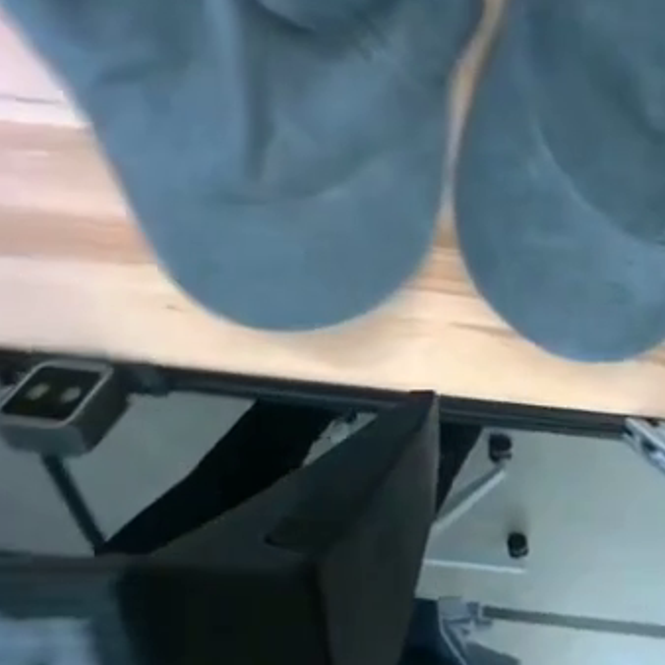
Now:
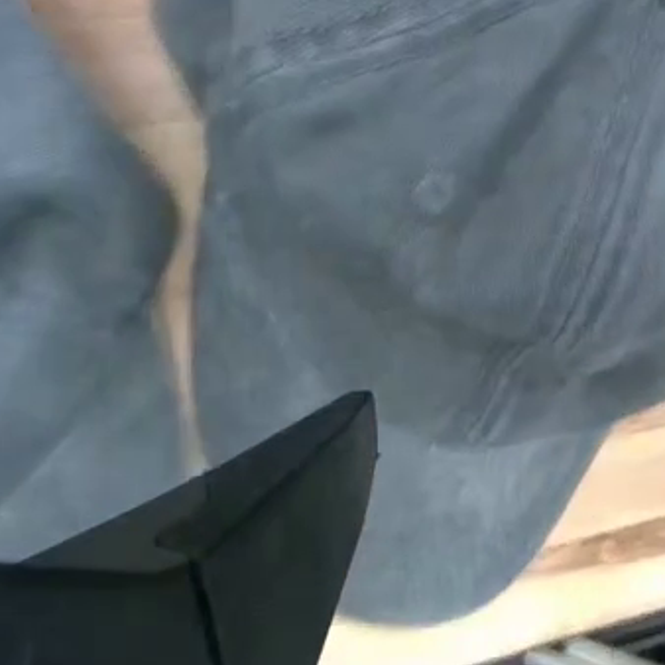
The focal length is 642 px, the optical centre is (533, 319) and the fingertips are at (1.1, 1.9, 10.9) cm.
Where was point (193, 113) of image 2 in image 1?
out of view
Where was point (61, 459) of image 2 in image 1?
[372, 173]
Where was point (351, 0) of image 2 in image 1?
out of view
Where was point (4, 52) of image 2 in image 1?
out of view
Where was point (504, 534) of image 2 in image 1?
[647, 314]
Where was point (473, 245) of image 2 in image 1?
out of view
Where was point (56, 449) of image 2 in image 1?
[369, 165]
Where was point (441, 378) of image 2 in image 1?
[640, 180]
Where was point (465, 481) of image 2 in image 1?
[632, 264]
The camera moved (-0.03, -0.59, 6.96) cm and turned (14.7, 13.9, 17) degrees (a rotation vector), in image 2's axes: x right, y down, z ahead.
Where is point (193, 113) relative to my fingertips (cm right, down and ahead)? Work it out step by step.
Same point in image 1: out of view, so can't triangulate
Depth by eye ≈ 17.4 cm
Right of the camera = (x - centre x) × depth / focal length = (193 - 533) × 17.4 / 642 = -9.2 cm
Down from the camera = (y - centre y) × depth / focal length = (113 - 319) × 17.4 / 642 = -5.6 cm
From the fingertips = (right, down, depth) - fingertips = (-9.2, -5.6, 17.4) - (1.1, 1.9, 10.9) = (-10.3, -7.5, 6.5) cm
Is that point where the fingertips would close? no
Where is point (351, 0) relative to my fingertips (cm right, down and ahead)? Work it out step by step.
Same point in image 1: out of view, so can't triangulate
Depth by eye ≈ 14.8 cm
Right of the camera = (x - centre x) × depth / focal length = (351 - 533) × 14.8 / 642 = -4.2 cm
Down from the camera = (y - centre y) × depth / focal length = (0 - 319) × 14.8 / 642 = -7.4 cm
From the fingertips = (right, down, depth) - fingertips = (-4.2, -7.4, 14.8) - (1.1, 1.9, 10.9) = (-5.3, -9.3, 3.9) cm
Is that point where the fingertips would close? no
